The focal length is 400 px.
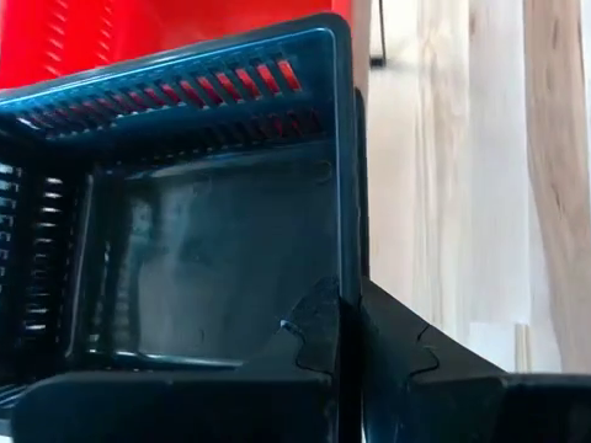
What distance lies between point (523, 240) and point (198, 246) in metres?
0.257

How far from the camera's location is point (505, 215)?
0.313 metres

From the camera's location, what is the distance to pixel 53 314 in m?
0.188

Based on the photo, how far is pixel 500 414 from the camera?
36 mm

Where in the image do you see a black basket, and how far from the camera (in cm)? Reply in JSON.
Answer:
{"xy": [164, 246], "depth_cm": 18.4}

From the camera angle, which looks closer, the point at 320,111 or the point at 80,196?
the point at 320,111

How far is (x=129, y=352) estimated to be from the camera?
0.593 ft

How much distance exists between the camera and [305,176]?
0.167m

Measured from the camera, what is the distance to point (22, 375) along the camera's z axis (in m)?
0.172

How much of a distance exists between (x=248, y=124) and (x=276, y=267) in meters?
0.059

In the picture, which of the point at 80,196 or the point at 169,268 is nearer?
the point at 169,268

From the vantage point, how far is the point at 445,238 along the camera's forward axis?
1.057 feet

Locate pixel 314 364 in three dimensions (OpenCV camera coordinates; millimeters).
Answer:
(3, 22, 60)

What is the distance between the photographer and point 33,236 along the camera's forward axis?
0.184 m

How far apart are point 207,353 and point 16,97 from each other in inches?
4.90

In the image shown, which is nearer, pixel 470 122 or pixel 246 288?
pixel 246 288

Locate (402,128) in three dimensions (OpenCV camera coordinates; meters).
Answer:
(0.095, -0.082, 0.349)

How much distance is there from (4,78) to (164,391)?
21.4 cm
